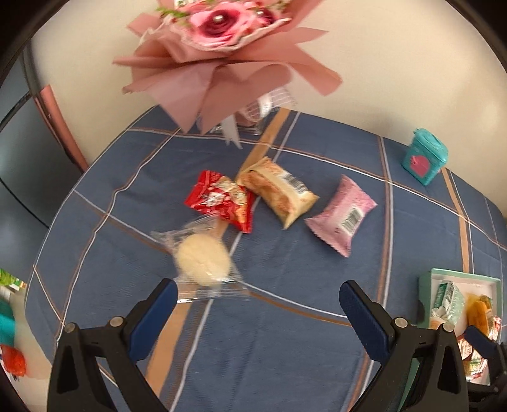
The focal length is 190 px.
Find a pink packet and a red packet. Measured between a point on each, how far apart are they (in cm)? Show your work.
Pink packet: pixel (342, 215), depth ≈ 21.0 cm
Red packet: pixel (222, 199), depth ≈ 22.3 cm
Difference across the image ≈ 14.1 cm
Depth difference = 22.3 − 21.0 = 1.3 cm
Distance = √(difference across the image² + depth difference²) = √(14.1² + 1.3²) = 14.2 cm
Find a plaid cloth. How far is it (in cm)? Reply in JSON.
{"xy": [285, 364], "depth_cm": 16.0}
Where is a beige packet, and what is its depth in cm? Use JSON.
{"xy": [279, 190], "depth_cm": 22.6}
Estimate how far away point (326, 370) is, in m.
0.15
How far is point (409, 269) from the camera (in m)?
0.20
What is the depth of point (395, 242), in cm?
22.2
